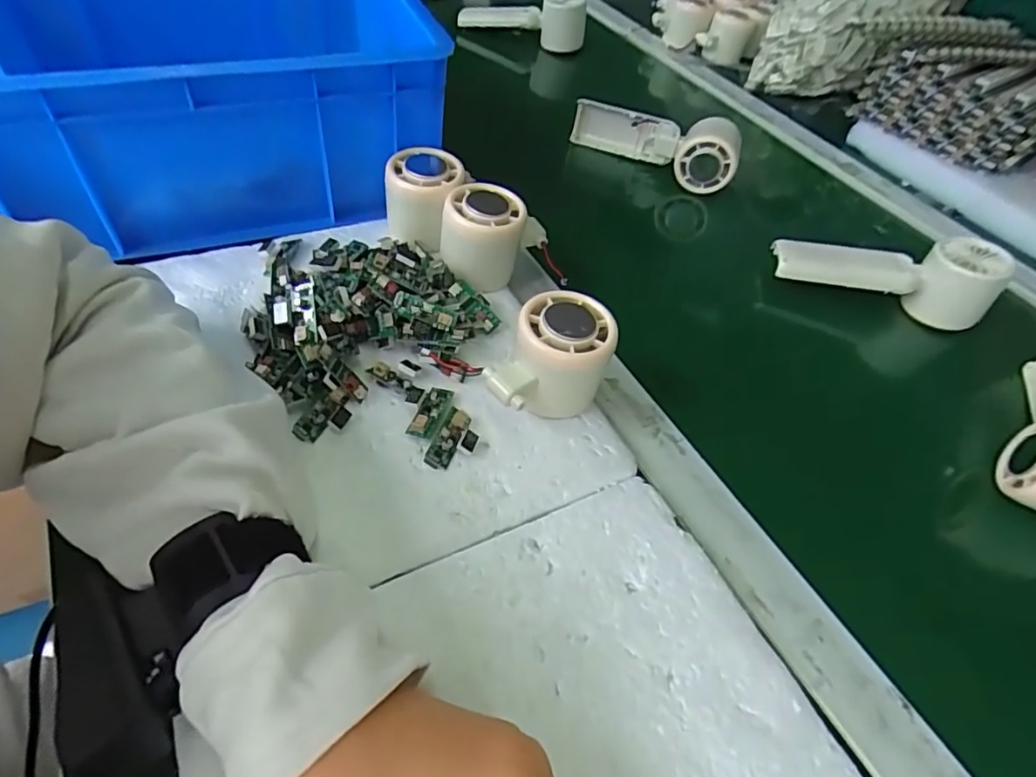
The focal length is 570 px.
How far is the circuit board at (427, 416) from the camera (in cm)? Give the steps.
Edge pixels: (442, 388), (421, 438)
Physical size ~ 3.1 cm
Size in pixels = sqrt((442 - 421)**2 + (438 - 388)**2) = 54 px
Distance = focal length * physical size / size in pixels = 570 * 3.1 / 54 = 32.7 cm
